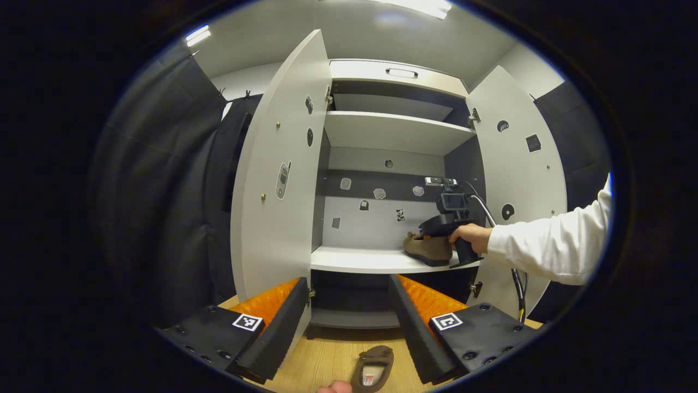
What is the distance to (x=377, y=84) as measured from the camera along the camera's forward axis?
0.519 meters

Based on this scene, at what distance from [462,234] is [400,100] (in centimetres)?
63.4

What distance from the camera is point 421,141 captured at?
58.8cm

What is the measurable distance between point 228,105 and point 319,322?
140.5cm

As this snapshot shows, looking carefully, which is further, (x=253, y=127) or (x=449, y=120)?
(x=449, y=120)

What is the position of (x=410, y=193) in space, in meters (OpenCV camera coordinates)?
(0.276, -0.029, 0.713)

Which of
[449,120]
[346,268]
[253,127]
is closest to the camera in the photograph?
[253,127]

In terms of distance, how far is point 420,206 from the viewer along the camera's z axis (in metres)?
0.708

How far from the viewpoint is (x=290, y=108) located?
21.9 cm

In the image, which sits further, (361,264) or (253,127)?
(361,264)

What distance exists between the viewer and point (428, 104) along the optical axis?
1.917ft

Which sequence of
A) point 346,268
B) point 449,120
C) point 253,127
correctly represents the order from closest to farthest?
1. point 253,127
2. point 346,268
3. point 449,120

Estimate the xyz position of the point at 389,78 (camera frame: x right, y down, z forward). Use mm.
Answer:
(156, -503, 483)

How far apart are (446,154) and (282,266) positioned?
0.765 meters

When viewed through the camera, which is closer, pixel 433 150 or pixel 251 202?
pixel 251 202

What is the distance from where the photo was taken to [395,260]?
46.1 cm

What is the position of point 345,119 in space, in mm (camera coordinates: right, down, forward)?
(-3, -284, 497)

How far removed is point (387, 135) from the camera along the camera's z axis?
584mm

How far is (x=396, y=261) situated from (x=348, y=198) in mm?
364

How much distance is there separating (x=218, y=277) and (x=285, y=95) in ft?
3.865

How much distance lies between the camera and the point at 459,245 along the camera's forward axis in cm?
29.6

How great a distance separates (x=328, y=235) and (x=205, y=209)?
0.719 metres

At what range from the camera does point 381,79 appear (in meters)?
0.488
